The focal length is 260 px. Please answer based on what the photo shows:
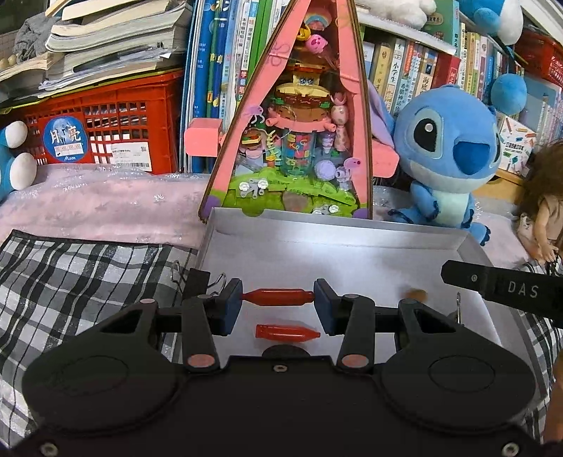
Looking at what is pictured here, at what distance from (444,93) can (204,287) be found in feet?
0.97

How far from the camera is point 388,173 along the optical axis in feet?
0.89

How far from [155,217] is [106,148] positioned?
0.15 metres

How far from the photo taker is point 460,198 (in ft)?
0.86

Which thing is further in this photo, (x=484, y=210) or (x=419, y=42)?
(x=484, y=210)

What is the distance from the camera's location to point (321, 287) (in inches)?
4.86

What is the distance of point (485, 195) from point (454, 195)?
185mm

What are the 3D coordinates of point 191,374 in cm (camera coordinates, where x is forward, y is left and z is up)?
(5.4, 2.2, -3.8)

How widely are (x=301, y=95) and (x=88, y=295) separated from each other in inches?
9.78

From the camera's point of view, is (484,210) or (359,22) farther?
(484,210)

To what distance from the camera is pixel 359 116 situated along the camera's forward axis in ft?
0.65

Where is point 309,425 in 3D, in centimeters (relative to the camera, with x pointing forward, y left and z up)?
(4.0, -0.6, -4.0)

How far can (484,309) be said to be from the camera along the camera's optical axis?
20.8 cm

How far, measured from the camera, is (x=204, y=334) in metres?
0.07

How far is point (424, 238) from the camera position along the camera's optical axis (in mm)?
261

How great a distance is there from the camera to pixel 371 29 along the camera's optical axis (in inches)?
10.51

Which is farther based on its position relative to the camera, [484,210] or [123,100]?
[484,210]

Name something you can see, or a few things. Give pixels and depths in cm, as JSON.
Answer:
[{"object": "shallow white box", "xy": [338, 243], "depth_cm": 25.4}, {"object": "blue plush", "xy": [447, 155], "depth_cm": 22.1}, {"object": "pink triangular toy house", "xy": [292, 141], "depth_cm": 23.4}, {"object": "black binder clip", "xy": [197, 281], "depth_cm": 16.9}]
